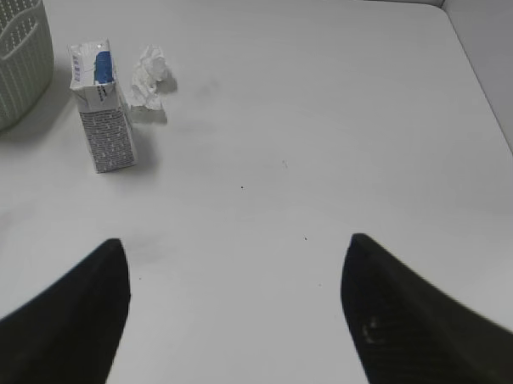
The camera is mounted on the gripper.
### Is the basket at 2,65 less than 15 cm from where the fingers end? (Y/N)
N.

